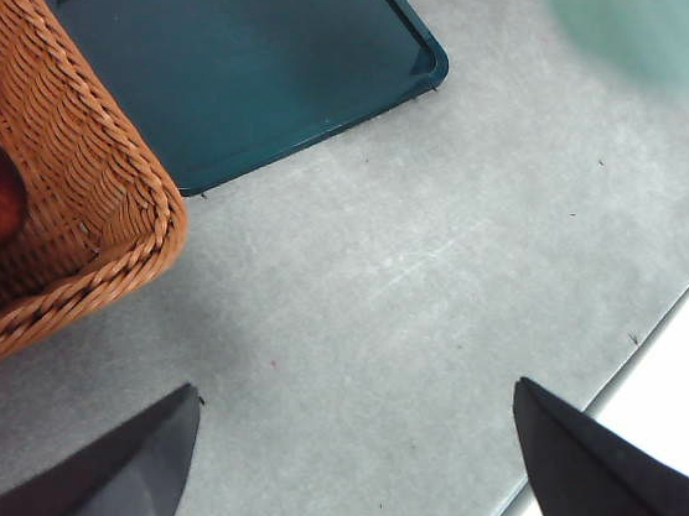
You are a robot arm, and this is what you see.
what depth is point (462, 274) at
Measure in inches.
The depth is 15.4 in.
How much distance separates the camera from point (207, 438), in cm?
29.1 cm or so.
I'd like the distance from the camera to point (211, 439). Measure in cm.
Approximately 29.1 cm.
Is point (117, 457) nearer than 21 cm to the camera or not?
yes
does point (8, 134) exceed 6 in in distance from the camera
yes
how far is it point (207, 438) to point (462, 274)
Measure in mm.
Estimated: 200 mm.
